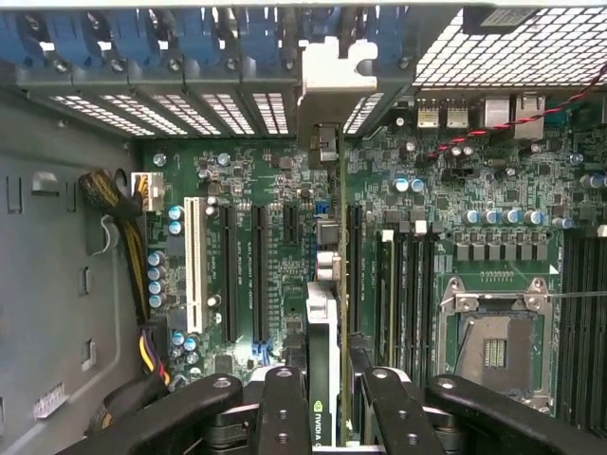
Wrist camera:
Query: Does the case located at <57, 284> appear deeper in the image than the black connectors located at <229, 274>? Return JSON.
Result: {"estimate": false}
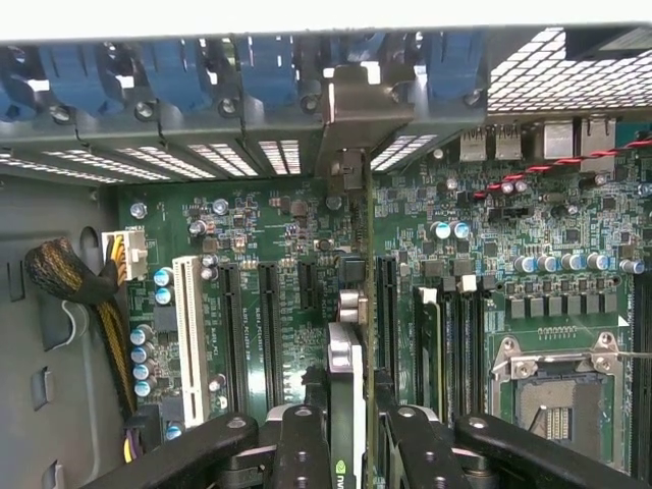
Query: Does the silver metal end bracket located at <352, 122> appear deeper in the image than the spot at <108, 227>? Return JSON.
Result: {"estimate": false}
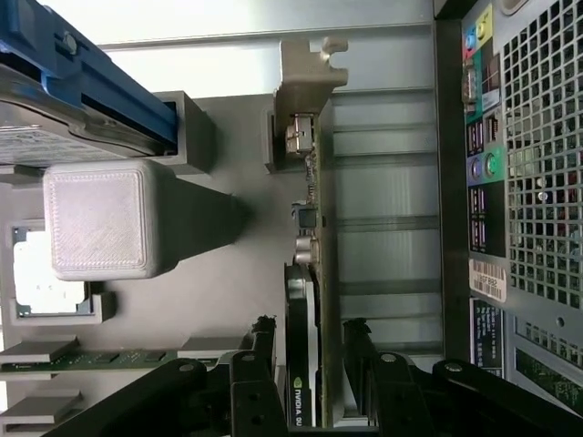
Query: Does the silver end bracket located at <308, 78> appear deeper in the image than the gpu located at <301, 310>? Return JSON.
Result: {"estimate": false}
